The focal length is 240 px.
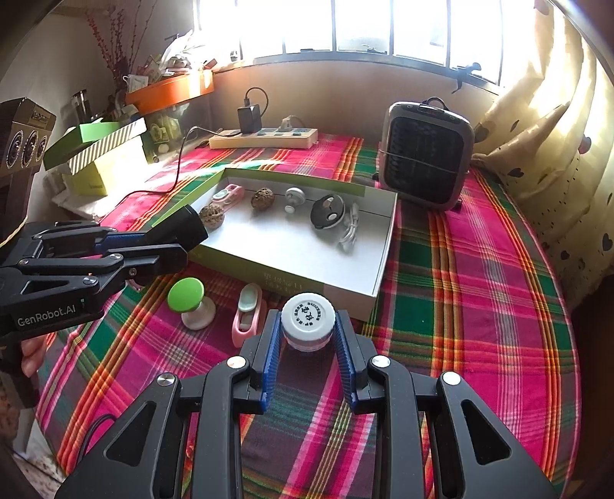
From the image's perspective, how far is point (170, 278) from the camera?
0.719 feet

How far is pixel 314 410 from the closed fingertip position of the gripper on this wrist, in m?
0.07

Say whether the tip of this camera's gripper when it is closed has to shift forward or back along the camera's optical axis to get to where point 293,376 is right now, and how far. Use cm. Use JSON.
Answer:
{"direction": "forward", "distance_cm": 2.3}

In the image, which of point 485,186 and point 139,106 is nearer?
point 485,186

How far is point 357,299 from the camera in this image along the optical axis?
0.533 ft

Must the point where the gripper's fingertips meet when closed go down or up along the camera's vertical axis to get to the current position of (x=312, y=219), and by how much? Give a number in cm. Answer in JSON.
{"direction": "up", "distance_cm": 7.9}

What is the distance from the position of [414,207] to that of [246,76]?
595 mm

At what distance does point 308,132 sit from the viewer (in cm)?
45.6

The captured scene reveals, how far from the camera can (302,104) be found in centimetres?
53.5

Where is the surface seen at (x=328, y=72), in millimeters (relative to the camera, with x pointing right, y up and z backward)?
(58, 459, -453)

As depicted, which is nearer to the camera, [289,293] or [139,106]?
[289,293]

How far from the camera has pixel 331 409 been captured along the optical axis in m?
0.14

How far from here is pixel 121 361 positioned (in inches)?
5.97

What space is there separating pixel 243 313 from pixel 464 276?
0.22 metres

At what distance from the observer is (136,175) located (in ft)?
1.48

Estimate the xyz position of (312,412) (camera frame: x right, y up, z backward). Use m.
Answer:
(0.005, -0.103, -0.134)

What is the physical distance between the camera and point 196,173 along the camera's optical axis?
1.301 ft

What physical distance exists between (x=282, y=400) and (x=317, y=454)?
0.152 feet

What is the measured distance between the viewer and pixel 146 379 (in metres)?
0.14

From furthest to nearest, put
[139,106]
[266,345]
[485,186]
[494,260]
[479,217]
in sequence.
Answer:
[139,106], [485,186], [479,217], [494,260], [266,345]

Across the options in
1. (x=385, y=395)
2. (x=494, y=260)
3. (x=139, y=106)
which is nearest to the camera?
(x=385, y=395)

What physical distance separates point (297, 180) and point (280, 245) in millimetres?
94

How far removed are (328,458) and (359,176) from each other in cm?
35.8

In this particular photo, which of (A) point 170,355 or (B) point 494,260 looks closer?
(A) point 170,355

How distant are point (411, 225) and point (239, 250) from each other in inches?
7.88

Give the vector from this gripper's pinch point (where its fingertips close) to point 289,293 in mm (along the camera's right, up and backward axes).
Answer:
(-14, 8, -63)

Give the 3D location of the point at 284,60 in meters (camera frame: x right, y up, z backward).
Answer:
(-0.054, 0.520, -0.460)
